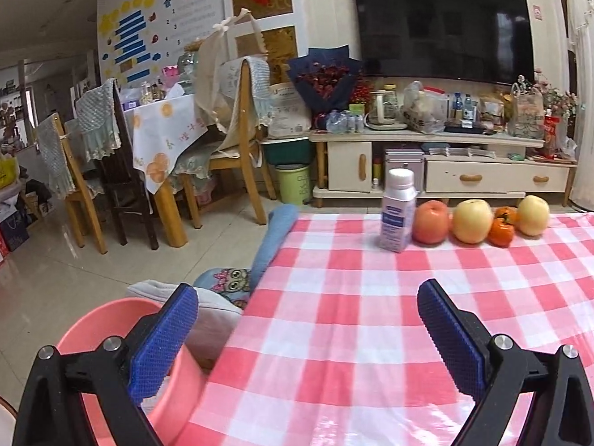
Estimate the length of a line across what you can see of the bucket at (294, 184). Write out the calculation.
Physical span ≈ 19.2 cm
Edge pixels: (279, 185), (310, 183)
Span in pixels = √((310 − 279)² + (185 − 183)²) = 31 px
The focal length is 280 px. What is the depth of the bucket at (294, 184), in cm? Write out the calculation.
Depth = focal length × physical span / span in pixels = 280 × 19.2 / 31 = 173.4 cm
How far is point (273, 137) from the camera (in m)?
1.651
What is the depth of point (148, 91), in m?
1.116
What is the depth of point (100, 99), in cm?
95.1
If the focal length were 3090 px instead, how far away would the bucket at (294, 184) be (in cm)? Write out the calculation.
Depth = focal length × physical span / span in pixels = 3090 × 19.2 / 31 = 1913.8 cm
